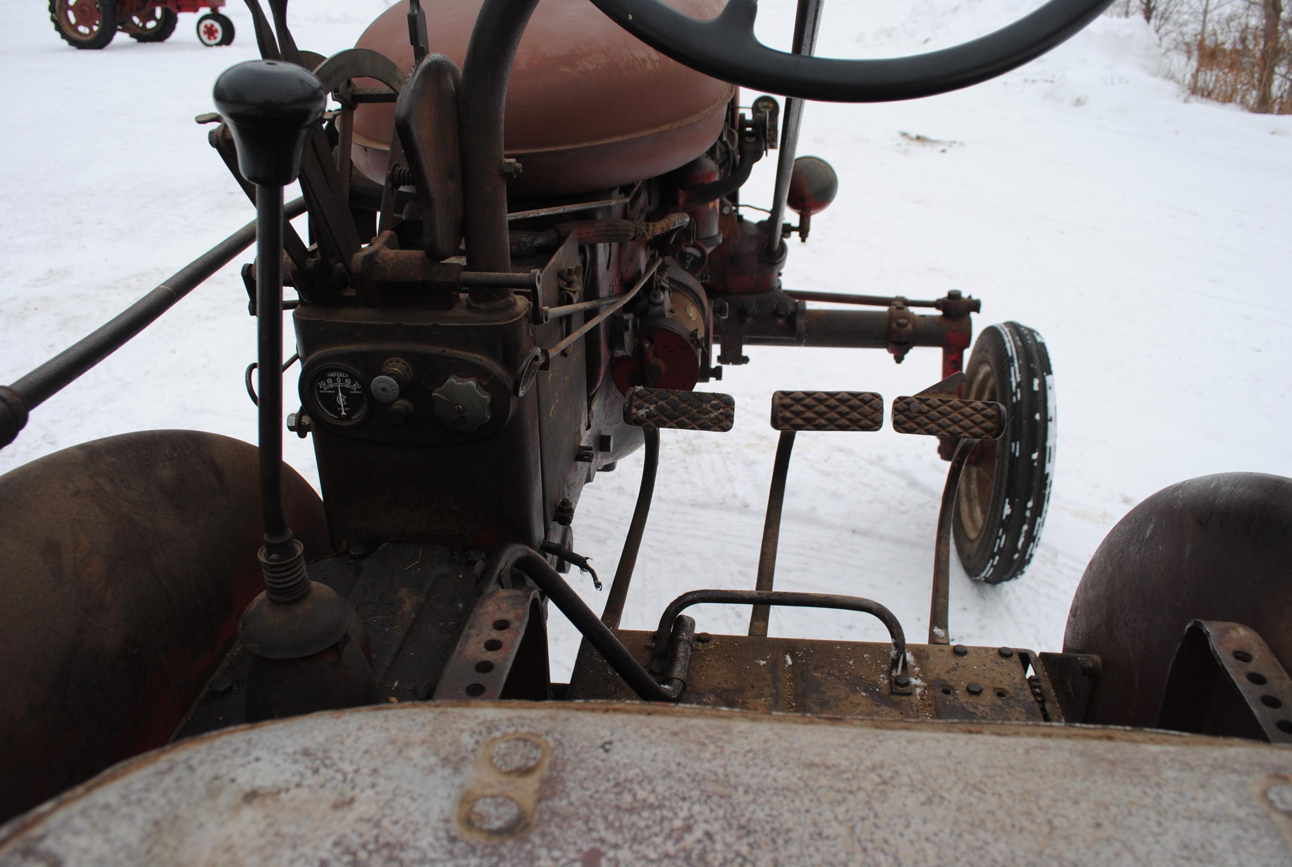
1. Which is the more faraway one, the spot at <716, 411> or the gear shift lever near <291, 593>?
the spot at <716, 411>
